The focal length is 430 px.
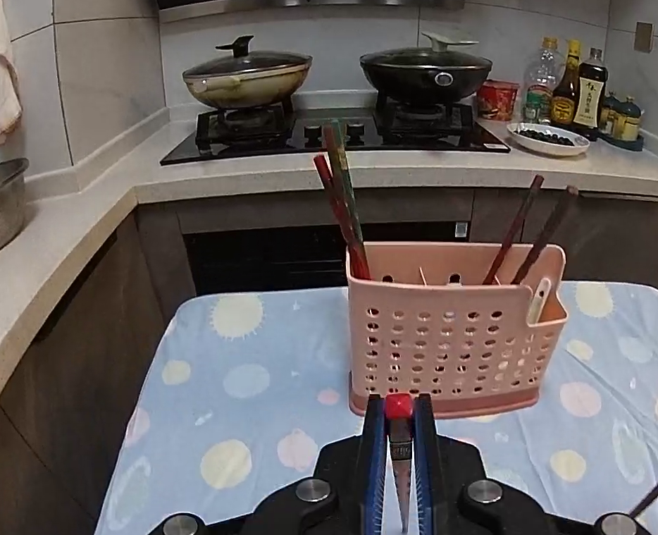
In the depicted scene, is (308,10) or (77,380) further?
(308,10)

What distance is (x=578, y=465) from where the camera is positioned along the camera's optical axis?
30.4cm

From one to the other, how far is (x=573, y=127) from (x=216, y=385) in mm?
1129

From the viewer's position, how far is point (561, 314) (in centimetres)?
33.7

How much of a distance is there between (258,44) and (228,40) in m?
0.096

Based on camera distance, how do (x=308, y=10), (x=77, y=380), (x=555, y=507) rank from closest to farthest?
(x=555, y=507) → (x=77, y=380) → (x=308, y=10)

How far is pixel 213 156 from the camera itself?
0.883 meters

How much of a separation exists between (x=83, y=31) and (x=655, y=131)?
1.480 metres

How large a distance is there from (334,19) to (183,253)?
0.810m

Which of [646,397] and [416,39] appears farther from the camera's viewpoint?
[416,39]

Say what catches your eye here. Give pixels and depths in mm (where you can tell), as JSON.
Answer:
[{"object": "tabletop", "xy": [258, 399], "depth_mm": 402}, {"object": "red chopstick", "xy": [399, 407]}, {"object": "pink utensil basket", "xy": [455, 329], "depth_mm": 319}]

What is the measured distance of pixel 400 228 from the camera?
86.2 centimetres

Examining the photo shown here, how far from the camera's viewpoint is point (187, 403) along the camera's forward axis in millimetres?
398

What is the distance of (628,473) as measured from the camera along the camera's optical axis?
28.6cm

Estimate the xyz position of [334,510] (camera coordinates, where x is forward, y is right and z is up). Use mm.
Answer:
(72, 0, -45)

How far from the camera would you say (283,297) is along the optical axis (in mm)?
501

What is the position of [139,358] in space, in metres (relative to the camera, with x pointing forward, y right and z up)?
(0.816, -0.392, -0.177)

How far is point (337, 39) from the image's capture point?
1179 millimetres
